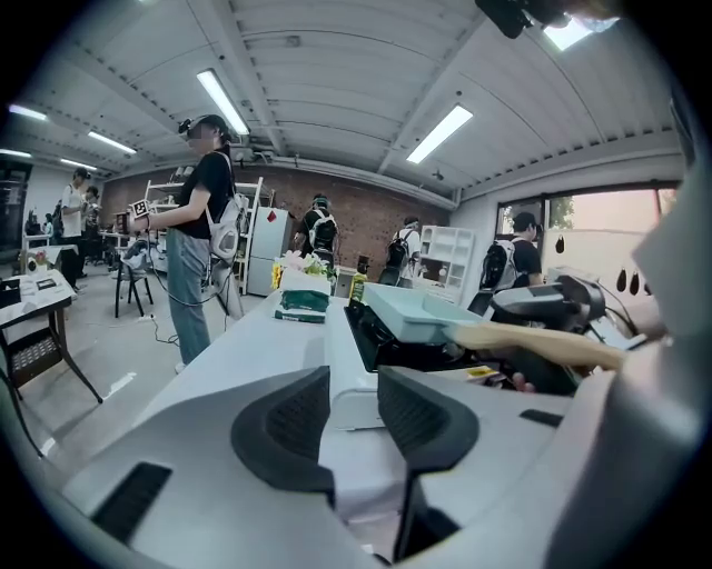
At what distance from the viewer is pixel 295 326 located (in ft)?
1.323

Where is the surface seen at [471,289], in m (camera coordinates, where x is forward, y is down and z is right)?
(2.856, 0.084, 2.229)

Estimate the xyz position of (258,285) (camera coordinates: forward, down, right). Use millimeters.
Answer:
(2698, -2, -1674)

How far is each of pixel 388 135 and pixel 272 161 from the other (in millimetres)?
2225

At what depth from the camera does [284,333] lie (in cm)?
35.4

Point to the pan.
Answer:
(411, 312)

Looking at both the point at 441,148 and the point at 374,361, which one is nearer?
the point at 374,361

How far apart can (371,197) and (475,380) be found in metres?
3.694

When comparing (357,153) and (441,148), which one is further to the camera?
(357,153)

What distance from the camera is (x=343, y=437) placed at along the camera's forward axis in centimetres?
15.0

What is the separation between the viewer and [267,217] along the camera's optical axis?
8.157ft

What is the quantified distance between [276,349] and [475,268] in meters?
3.535

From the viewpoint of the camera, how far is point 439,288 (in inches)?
123.55

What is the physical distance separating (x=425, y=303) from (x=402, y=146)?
310.2 cm

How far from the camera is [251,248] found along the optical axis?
2.545 metres

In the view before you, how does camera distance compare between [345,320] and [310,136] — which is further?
[310,136]

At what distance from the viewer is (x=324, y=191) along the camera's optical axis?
3110 millimetres

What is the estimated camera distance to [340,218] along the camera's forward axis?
10.718 feet
